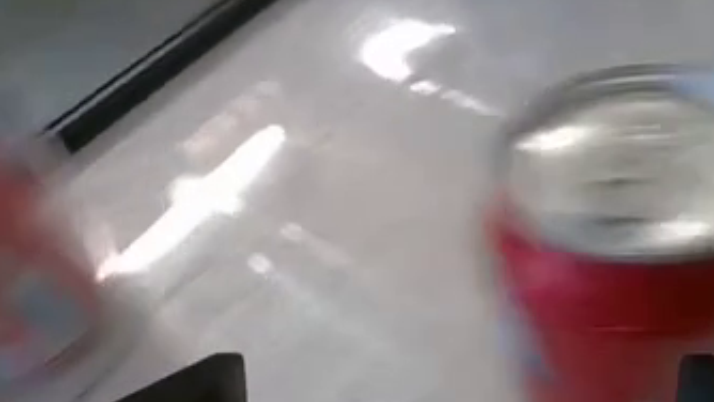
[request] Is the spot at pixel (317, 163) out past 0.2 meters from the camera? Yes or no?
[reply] Yes.
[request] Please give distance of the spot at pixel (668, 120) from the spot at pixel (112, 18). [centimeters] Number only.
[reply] 294.1
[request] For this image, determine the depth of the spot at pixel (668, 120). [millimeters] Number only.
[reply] 140
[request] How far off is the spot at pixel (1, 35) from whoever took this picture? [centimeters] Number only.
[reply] 296.8
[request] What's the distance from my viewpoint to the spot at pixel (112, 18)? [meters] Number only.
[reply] 2.820
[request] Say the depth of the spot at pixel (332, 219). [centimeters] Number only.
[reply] 31.7
